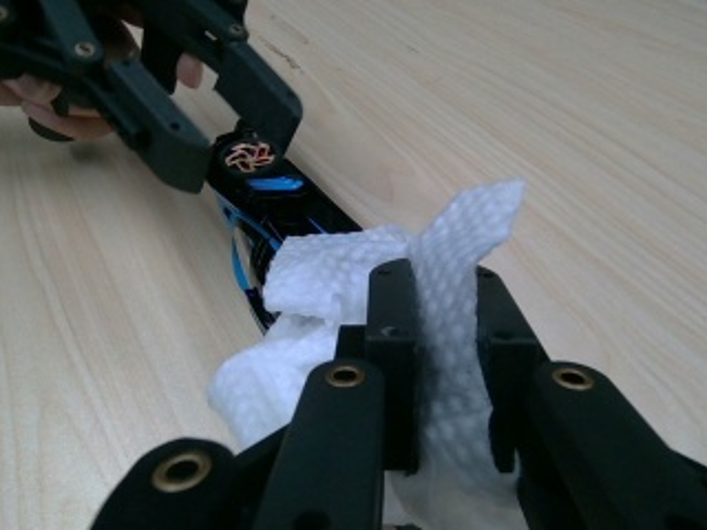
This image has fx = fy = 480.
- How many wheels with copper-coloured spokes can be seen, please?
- Just one
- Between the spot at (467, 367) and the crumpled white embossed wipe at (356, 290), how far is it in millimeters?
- It's about 30 mm.
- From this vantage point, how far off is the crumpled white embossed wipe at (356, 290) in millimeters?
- 99 mm, roughly.
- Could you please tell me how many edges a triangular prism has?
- Nine edges
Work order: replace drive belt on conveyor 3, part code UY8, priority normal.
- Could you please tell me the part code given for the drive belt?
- The part code for the drive belt is UY8.
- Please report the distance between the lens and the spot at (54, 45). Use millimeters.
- It's 151 mm away.
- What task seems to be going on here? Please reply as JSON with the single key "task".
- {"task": "wiping a black and blue toy vehicle with a white wipe"}
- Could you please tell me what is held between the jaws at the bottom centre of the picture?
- It is a crumpled white wipe with an embossed texture.
